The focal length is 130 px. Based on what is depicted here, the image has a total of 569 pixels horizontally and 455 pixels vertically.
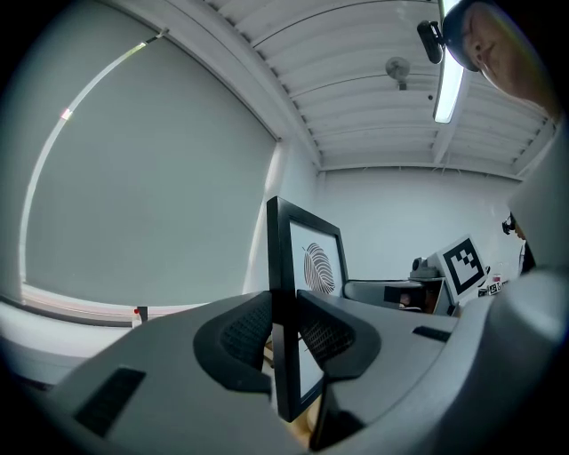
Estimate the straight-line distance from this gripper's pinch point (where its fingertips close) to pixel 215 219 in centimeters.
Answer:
115.8

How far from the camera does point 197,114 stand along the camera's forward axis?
0.812 m

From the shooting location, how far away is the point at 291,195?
171.8 cm

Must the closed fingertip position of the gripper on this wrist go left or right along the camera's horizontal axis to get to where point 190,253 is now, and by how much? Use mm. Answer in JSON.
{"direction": "left", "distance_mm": 733}

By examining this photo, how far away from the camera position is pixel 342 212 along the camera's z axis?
2230mm

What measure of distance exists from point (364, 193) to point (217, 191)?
7.359ft

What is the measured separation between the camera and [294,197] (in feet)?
5.905

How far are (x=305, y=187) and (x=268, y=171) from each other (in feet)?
2.303

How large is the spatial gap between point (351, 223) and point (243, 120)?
213.7cm

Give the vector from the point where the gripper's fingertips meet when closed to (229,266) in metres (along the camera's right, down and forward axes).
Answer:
(-0.539, 0.350, 1.130)

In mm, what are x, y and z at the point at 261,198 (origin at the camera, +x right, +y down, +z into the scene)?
(-263, -321, 1580)

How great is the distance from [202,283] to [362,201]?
8.190 feet

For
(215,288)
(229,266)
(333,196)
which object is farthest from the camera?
(333,196)

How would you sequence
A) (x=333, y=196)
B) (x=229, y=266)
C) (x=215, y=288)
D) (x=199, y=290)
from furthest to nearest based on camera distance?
1. (x=333, y=196)
2. (x=229, y=266)
3. (x=215, y=288)
4. (x=199, y=290)

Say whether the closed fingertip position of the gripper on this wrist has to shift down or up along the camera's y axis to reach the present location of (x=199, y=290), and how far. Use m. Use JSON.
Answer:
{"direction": "down", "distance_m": 0.498}

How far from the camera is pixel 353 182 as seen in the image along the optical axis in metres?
2.248

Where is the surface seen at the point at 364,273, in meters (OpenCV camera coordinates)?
(1.245, 0.747, 1.837)

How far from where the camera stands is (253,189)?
4.785 feet

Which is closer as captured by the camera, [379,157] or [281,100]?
[281,100]

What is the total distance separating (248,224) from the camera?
4.698 feet

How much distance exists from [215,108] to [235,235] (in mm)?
1248

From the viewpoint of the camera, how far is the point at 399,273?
61.67 inches

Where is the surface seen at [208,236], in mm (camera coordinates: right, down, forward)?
(-635, 98, 1046)

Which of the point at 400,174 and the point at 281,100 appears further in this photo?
the point at 400,174

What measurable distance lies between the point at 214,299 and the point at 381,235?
236.6cm

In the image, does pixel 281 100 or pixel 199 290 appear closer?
pixel 199 290

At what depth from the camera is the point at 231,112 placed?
1.078 m
